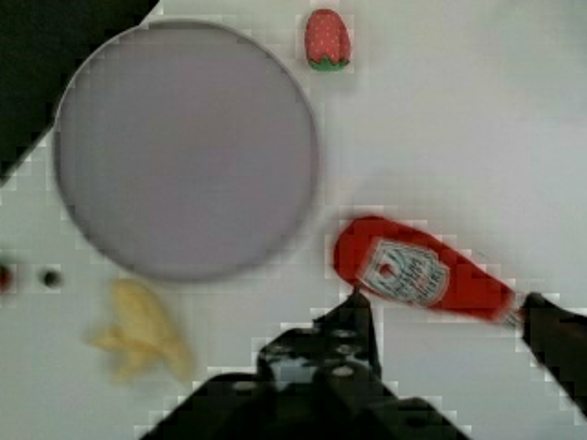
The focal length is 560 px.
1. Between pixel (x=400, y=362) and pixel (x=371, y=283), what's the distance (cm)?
8.8cm
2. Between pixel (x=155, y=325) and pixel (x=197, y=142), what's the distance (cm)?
17.6cm
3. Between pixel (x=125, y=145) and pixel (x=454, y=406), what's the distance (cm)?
39.2cm
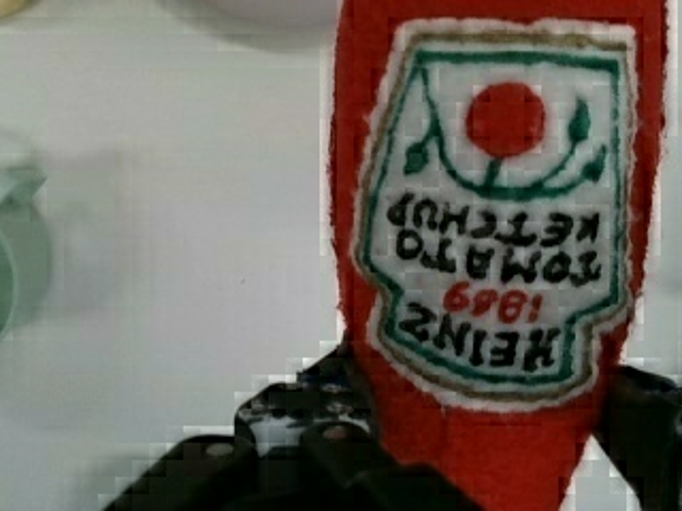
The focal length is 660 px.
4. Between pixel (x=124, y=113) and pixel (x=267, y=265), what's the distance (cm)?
15.4cm
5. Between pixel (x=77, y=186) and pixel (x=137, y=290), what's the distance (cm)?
8.9cm
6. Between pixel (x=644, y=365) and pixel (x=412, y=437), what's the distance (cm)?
38.7cm
